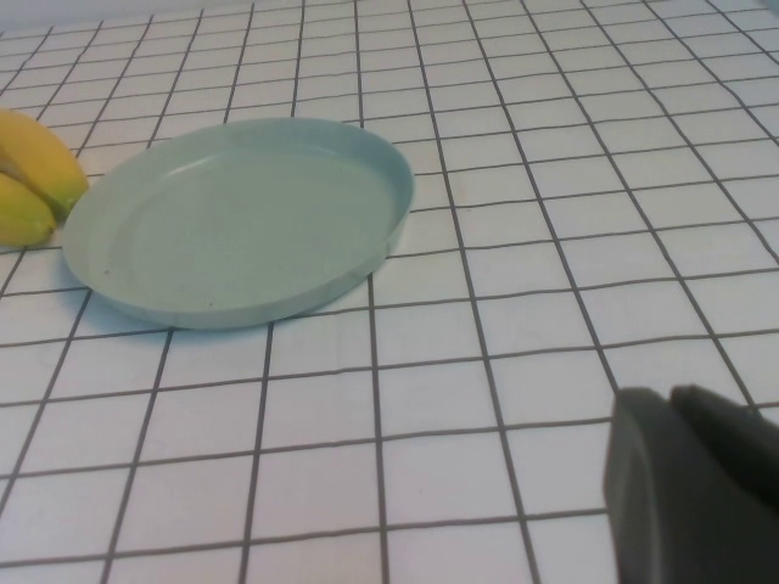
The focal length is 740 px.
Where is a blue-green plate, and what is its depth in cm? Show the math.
Location: (237, 219)
Opposite edges: (63, 258), (413, 192)
Size in the image = √((413 − 63)² + (258 − 192)²) = 356 px
Actual size ≈ 19.5 cm
Distance = focal length × actual size ÷ size in the image = 740 × 19.5 ÷ 356 = 40.5 cm
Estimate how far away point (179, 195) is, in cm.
47.1
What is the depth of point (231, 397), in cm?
33.5
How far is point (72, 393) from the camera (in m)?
0.346
